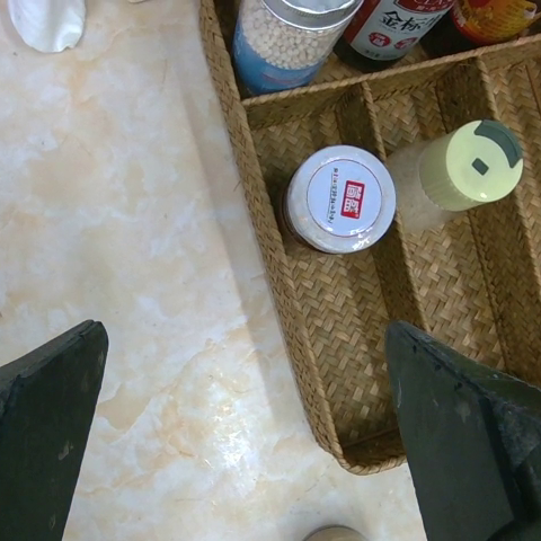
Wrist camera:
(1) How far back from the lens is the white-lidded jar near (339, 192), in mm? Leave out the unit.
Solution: 276
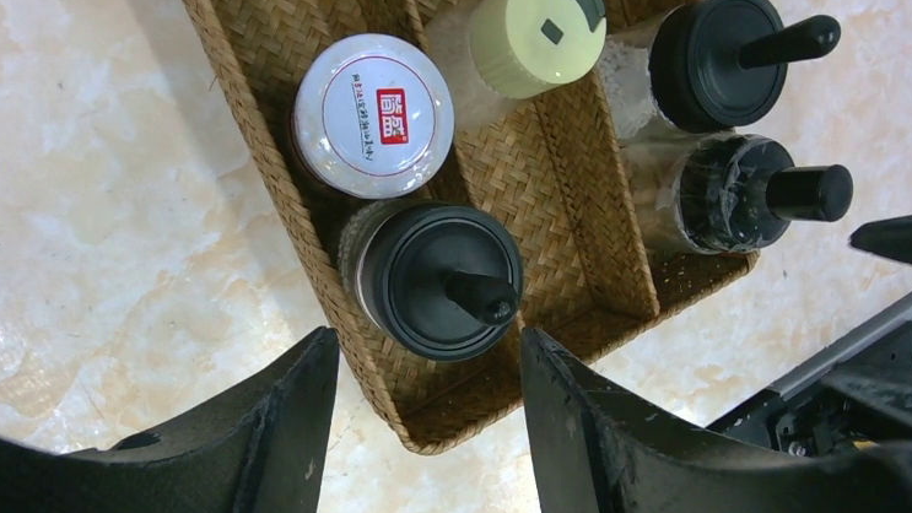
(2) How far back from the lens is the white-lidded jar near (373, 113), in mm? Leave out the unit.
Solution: 200
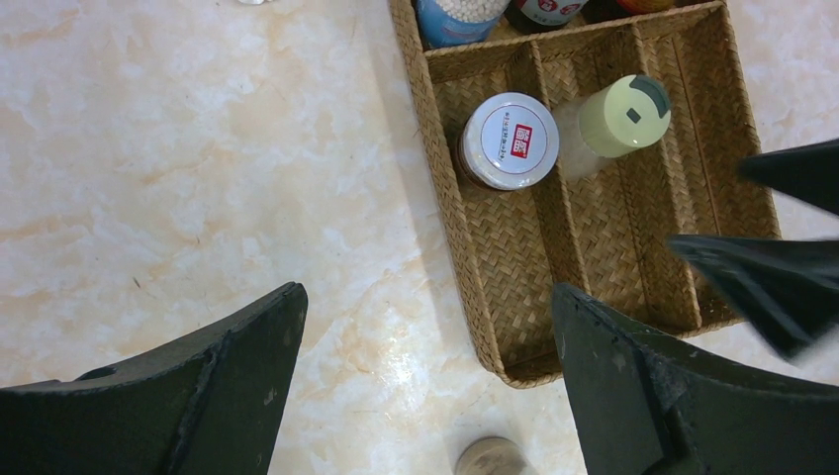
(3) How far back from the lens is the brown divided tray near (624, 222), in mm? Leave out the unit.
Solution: 387
